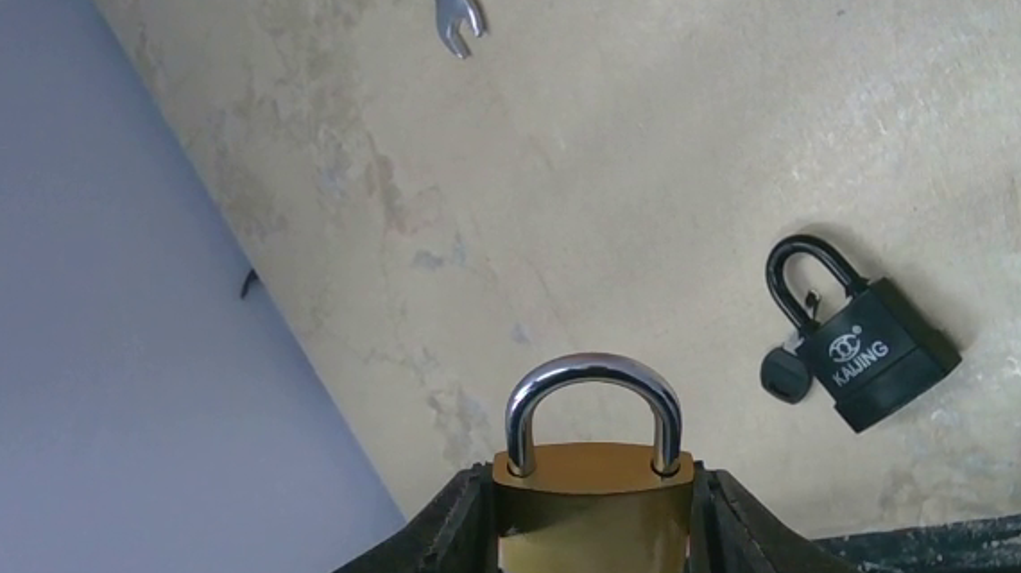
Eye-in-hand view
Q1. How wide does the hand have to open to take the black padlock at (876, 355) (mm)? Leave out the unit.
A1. 51

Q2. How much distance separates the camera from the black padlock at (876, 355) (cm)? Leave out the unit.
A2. 32

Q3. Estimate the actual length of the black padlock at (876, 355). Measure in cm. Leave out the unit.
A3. 9

